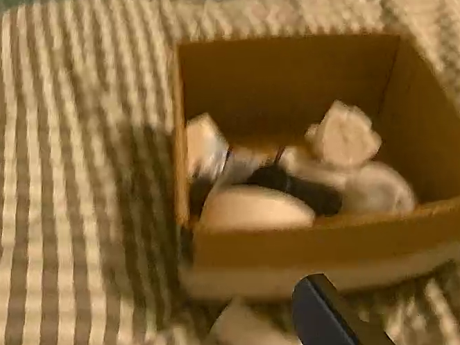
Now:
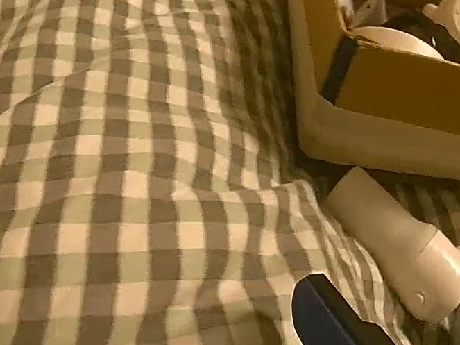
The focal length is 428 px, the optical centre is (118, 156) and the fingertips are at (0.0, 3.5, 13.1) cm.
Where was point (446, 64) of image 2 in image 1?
[277, 231]
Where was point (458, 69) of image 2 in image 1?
[291, 231]
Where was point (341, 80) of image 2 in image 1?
[191, 255]
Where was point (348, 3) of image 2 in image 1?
[214, 165]
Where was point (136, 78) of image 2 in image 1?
[32, 271]
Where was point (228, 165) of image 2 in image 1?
[103, 332]
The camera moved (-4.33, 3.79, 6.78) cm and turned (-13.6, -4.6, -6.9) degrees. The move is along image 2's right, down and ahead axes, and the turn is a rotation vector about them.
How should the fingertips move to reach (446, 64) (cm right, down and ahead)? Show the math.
In image 1: (277, 231)
Lens distortion: too large to triangulate
Depth ≈ 14.0 cm
Right of the camera ≈ 14.0 cm
Down from the camera ≈ -3.9 cm
From the fingertips = (right, down, depth) − fingertips = (14.0, -3.9, 14.0) − (0.0, 3.5, 13.1) = (14.0, -7.4, 0.9) cm
Would the fingertips close on that exact spot? no
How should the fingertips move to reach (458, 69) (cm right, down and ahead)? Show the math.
In image 1: (291, 231)
Lens distortion: too large to triangulate
Depth ≈ 13.9 cm
Right of the camera ≈ 14.8 cm
Down from the camera ≈ -3.8 cm
From the fingertips = (right, down, depth) − fingertips = (14.8, -3.8, 13.9) − (0.0, 3.5, 13.1) = (14.8, -7.3, 0.8) cm
Would the fingertips close on that exact spot? no
